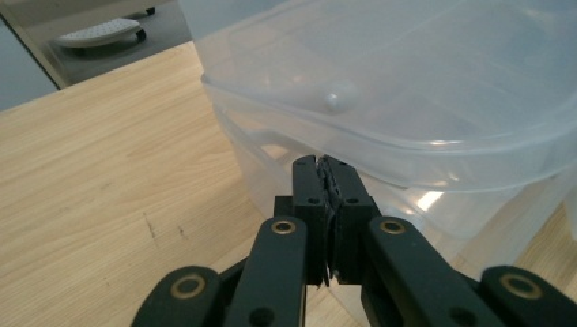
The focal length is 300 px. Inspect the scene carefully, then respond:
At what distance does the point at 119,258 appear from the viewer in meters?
0.234

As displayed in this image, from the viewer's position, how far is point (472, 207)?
0.250 metres

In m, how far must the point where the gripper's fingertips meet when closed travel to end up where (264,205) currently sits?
0.140

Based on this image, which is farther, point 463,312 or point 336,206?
point 336,206

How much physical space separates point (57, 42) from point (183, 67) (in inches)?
63.91

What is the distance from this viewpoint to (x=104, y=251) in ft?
0.780

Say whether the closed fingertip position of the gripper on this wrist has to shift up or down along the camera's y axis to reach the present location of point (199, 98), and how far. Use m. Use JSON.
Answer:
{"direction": "up", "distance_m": 0.085}

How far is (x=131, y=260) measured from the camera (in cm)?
23.2

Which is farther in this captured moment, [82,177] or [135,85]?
[135,85]

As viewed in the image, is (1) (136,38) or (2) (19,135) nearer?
(2) (19,135)

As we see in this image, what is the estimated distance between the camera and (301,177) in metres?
0.096

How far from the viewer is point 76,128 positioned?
337mm

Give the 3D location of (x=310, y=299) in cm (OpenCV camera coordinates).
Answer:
(1.6, 9.6, 20.6)

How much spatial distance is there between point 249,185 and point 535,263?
22.5 centimetres

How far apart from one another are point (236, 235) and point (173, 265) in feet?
0.172

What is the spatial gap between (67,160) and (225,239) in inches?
7.97

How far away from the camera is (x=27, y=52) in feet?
3.423

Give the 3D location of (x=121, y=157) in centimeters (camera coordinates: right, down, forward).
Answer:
(-17.3, -0.5, 30.5)

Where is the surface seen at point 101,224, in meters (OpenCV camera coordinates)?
(-0.162, 0.054, 0.255)

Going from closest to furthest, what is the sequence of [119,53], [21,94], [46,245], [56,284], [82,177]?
[56,284] < [46,245] < [82,177] < [21,94] < [119,53]

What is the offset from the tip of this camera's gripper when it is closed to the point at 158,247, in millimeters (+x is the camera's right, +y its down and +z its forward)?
(-116, 62, 125)

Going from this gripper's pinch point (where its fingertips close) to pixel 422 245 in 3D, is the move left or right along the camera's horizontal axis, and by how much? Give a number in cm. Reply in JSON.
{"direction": "right", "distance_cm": 1.9}

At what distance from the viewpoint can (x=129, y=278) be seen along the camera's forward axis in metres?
0.223

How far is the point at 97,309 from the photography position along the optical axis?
8.22 inches

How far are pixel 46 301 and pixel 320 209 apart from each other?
246 millimetres

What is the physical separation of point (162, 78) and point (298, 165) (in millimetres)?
353

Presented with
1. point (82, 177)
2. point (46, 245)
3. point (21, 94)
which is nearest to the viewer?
point (46, 245)
